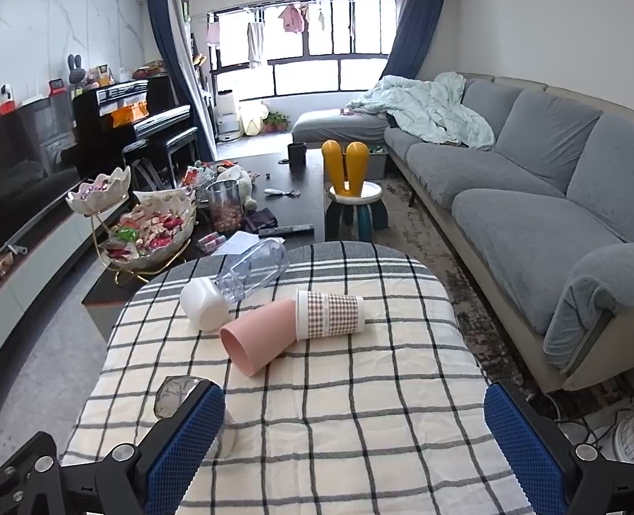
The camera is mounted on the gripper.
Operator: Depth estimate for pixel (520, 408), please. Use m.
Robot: about 0.075 metres
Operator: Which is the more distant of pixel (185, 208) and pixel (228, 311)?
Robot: pixel (185, 208)
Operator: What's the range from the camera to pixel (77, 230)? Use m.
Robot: about 1.584 metres
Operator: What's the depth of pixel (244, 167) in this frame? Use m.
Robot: about 1.532 metres
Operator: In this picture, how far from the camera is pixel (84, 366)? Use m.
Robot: about 1.042 metres
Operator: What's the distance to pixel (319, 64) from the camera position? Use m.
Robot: about 4.079 metres
